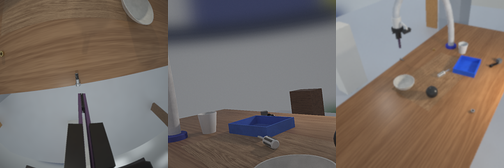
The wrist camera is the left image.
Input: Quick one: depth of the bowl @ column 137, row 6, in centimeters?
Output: It's 17.6 cm away.
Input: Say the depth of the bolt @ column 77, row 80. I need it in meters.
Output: 0.247 m from the camera.
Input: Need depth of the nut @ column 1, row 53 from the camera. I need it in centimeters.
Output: Depth: 19.0 cm.
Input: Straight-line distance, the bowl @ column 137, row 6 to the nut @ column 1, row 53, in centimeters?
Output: Roughly 52.5 cm.
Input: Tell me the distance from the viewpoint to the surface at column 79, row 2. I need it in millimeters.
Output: Roughly 170 mm from the viewpoint.
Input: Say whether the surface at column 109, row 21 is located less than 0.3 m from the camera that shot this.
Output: Yes.
